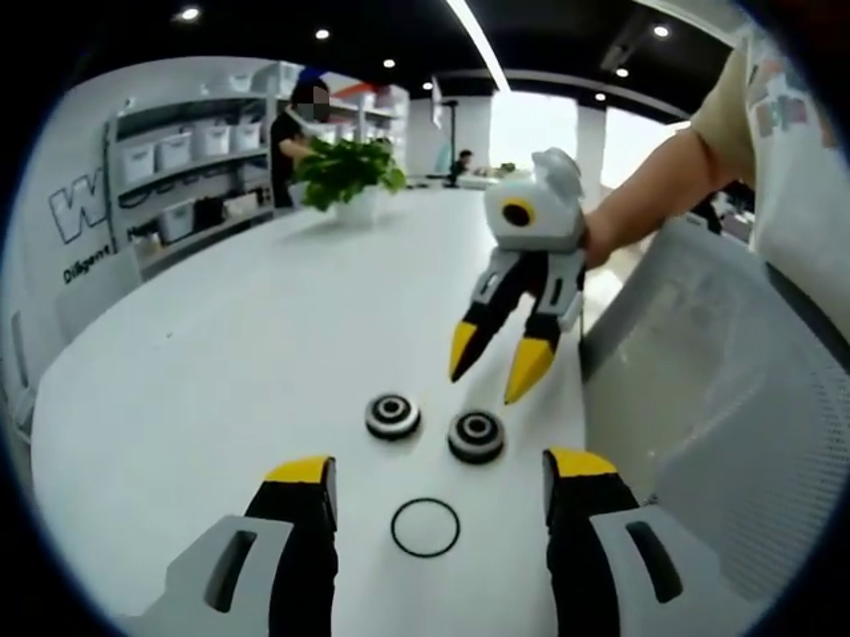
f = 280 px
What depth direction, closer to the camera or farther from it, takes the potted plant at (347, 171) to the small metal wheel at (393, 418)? closer
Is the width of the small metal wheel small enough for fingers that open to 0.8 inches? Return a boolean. False
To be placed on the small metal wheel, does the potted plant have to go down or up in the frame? down
